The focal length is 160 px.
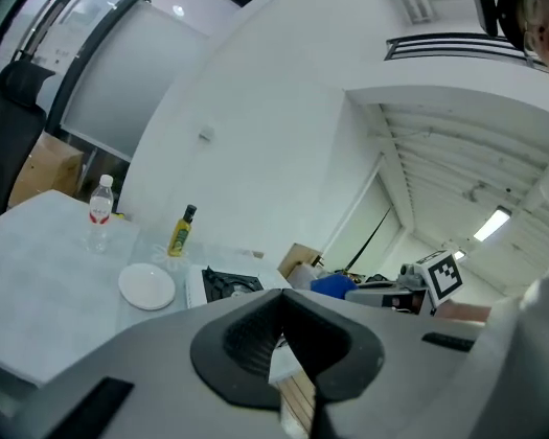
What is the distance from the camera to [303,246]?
1.949 meters

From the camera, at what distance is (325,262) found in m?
2.819

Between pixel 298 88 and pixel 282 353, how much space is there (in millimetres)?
1641

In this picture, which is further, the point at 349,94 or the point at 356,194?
the point at 356,194

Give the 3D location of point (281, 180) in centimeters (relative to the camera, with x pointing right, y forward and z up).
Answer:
(6.5, 139.4, 35.6)

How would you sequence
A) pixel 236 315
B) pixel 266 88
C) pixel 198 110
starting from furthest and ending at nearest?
pixel 266 88, pixel 198 110, pixel 236 315

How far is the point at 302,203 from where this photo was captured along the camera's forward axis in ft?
5.361

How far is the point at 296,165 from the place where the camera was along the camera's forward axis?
139.2 centimetres

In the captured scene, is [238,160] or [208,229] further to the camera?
[208,229]

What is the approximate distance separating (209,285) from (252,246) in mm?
1170

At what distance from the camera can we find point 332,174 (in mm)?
1651

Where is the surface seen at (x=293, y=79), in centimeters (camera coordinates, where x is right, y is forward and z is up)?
(14.2, 100.2, 112.5)

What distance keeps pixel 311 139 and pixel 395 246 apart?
4.837 m

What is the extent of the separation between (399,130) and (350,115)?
0.796 m

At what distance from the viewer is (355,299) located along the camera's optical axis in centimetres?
21.7

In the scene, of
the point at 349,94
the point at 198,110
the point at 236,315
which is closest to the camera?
the point at 236,315

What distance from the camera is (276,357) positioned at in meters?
0.376

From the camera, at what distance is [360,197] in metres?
2.052

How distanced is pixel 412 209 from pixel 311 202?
11.812 feet

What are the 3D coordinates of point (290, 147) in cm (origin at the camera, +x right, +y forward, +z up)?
(13.3, 128.1, 62.2)

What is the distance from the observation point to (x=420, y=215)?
10.561ft

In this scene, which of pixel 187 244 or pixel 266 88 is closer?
pixel 187 244

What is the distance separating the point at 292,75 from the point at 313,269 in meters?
2.132
